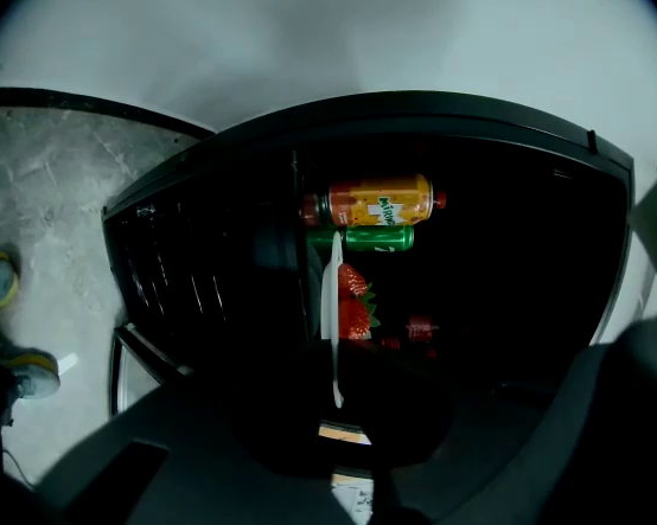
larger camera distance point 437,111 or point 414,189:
point 414,189
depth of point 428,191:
14 cm
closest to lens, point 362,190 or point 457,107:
point 457,107
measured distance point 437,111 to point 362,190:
9 cm
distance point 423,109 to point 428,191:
8 cm
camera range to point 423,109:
7 cm
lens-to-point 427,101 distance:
7 cm
